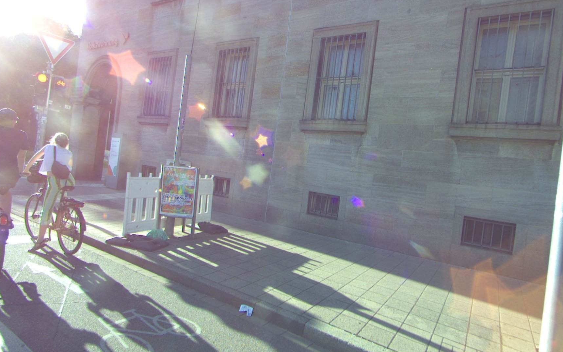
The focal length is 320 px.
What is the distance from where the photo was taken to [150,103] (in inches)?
452

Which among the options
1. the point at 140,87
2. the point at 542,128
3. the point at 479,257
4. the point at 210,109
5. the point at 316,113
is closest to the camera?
the point at 542,128

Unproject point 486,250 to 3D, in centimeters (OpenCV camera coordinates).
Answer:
(374, 130, 573)

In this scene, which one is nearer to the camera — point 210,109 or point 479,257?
point 479,257

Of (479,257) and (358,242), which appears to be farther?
(358,242)

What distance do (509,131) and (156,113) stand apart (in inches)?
413

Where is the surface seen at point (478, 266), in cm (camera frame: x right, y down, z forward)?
(359, 159, 571)

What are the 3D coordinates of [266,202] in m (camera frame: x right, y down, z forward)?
(-0.38, 0.67, 8.42)

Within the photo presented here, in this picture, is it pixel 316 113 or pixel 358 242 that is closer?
pixel 358 242

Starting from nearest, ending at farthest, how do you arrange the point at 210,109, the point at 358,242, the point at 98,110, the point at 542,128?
the point at 542,128 → the point at 358,242 → the point at 210,109 → the point at 98,110

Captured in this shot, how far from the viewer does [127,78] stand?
1221 cm

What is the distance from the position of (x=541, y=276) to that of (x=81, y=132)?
15868 mm

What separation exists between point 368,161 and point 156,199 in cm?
434

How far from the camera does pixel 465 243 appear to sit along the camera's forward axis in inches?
234

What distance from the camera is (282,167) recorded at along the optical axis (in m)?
8.22

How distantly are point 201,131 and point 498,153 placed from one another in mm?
7718

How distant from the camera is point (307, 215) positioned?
7.72m

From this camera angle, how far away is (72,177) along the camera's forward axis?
16.3 feet

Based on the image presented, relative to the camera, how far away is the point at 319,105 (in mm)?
7782

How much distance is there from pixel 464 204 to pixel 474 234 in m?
0.55

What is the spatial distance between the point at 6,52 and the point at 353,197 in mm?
42925

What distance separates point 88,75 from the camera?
13769mm

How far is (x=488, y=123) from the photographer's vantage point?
5798 millimetres
